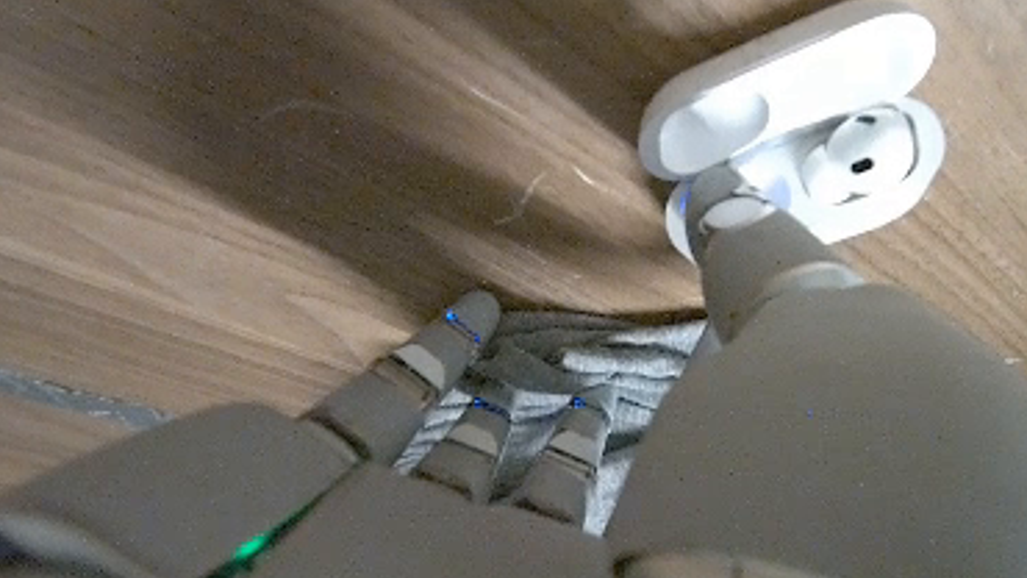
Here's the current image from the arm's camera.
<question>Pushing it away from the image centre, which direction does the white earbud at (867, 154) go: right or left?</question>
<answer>right</answer>
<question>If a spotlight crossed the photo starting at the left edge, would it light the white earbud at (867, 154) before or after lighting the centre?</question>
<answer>after</answer>
